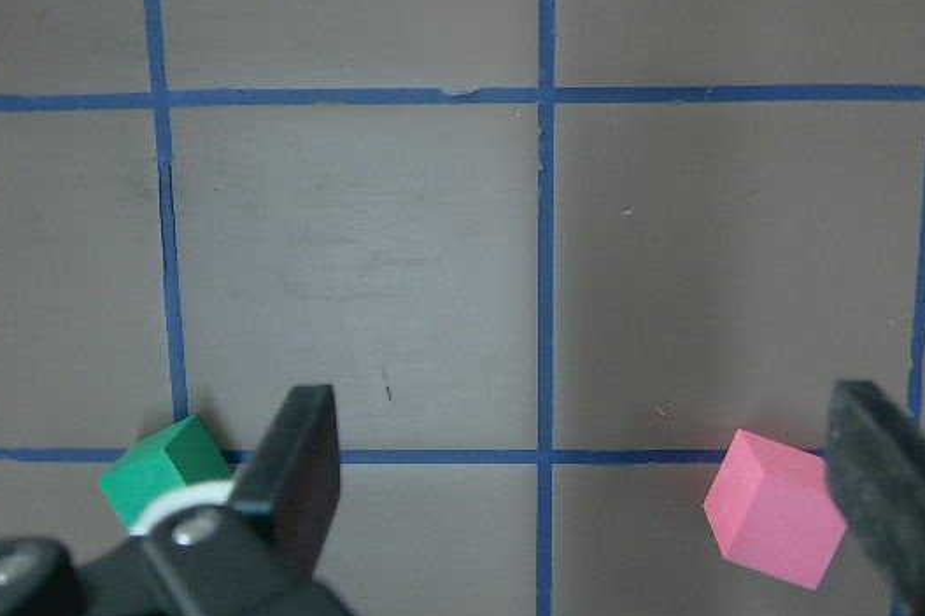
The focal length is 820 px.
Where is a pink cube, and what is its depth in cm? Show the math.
Pixel: (775, 518)
Opposite edges: (712, 486), (844, 533)
Apparent span = sqrt((844 - 712)^2 + (533 - 486)^2) = 140 px
Physical span: about 8.5 cm
Distance = focal length * physical span / apparent span = 820 * 8.5 / 140 = 49.8 cm
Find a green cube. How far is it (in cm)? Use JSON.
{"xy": [179, 457], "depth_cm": 49.4}
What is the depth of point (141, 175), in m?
0.512
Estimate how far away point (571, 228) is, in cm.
51.5
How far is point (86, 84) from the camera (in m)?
0.504
